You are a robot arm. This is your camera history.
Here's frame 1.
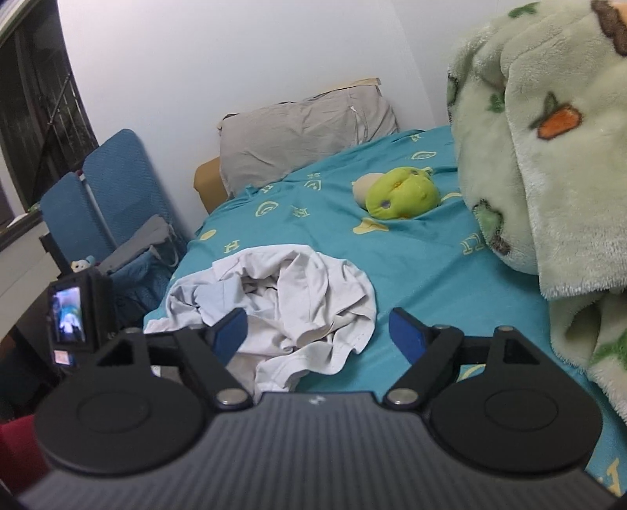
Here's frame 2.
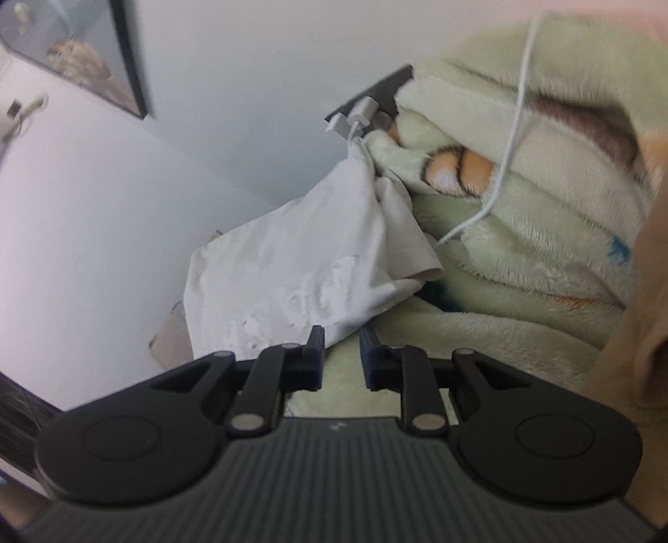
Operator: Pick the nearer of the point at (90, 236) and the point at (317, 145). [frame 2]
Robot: point at (317, 145)
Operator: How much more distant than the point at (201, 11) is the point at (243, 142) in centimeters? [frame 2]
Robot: 52.3
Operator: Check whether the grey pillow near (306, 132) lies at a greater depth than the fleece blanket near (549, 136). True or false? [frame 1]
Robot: true
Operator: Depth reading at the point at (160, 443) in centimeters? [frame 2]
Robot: 4.4
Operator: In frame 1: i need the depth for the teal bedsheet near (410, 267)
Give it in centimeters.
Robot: 38.8
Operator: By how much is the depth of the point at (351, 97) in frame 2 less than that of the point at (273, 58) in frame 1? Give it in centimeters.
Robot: 57.0
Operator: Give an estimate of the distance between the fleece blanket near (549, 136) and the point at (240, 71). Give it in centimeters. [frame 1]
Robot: 123.2
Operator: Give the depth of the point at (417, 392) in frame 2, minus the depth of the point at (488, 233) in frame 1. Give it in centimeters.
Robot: -20.4
